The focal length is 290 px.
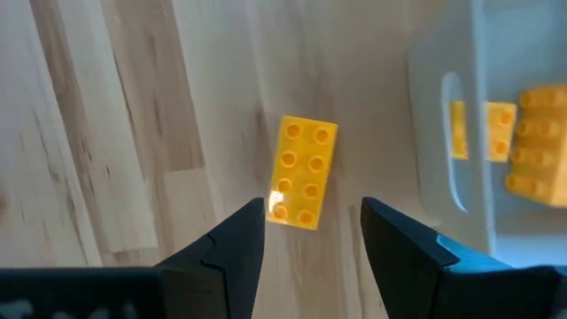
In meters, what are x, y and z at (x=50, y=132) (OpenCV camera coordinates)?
(-0.157, -0.018, 0.187)

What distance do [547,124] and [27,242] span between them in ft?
1.098

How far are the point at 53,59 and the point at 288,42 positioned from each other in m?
0.149

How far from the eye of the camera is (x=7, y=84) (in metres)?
0.183

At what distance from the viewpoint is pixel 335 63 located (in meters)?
0.176

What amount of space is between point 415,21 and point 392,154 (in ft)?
0.267

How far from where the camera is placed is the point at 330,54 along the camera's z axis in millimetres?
176

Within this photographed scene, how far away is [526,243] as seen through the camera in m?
0.190

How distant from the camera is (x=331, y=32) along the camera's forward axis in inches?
6.83

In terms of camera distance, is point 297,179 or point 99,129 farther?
point 99,129

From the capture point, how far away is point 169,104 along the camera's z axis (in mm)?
182

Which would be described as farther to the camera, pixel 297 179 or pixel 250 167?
pixel 250 167

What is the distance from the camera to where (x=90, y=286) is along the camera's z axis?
0.114 feet

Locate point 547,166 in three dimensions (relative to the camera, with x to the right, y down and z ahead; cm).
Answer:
(14.1, 0.3, 15.5)

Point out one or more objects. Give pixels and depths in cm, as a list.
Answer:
- yellow block (302, 173): 16.5 cm

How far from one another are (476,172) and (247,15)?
149 mm

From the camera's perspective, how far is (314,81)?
0.178m
